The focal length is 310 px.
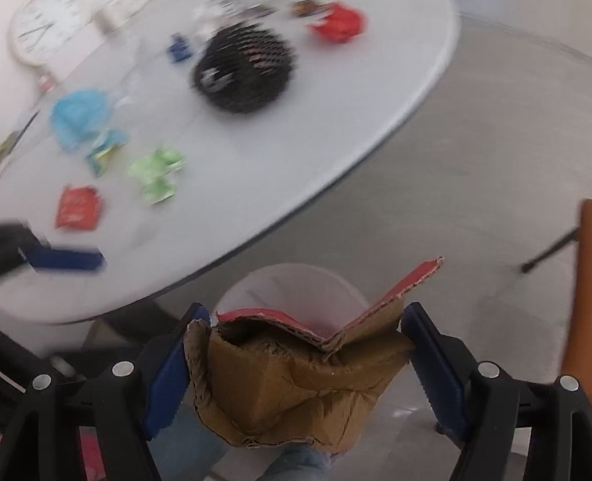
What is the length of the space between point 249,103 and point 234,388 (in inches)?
9.99

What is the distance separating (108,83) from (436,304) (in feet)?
3.392

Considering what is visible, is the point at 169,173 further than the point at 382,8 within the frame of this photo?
No

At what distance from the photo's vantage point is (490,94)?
1163 mm

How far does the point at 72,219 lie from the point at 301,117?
0.911 feet

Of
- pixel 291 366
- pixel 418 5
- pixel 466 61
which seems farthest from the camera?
pixel 466 61

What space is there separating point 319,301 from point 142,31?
0.757 metres

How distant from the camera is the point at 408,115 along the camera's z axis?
0.873ft

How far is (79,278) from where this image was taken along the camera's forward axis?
263 mm

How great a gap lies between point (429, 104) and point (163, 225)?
1331 mm

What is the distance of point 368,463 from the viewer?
72.7cm

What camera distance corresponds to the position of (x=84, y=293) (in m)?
0.254

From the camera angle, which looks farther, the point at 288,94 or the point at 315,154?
the point at 288,94

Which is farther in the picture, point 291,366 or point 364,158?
point 364,158

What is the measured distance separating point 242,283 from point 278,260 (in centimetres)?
59.2

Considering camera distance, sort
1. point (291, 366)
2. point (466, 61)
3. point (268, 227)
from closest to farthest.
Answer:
point (291, 366) → point (268, 227) → point (466, 61)

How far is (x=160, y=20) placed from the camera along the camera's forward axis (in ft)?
1.868

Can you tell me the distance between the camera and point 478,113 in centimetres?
113.1

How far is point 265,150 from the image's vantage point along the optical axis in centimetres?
27.1

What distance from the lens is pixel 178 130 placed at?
0.318 meters

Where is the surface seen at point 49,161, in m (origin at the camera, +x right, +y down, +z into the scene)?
(-0.432, -0.131, 0.397)

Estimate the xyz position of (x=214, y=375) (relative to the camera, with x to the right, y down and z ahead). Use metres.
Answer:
(-0.028, 0.047, 0.097)

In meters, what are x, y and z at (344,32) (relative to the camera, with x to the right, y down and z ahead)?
(0.054, -0.238, 0.292)
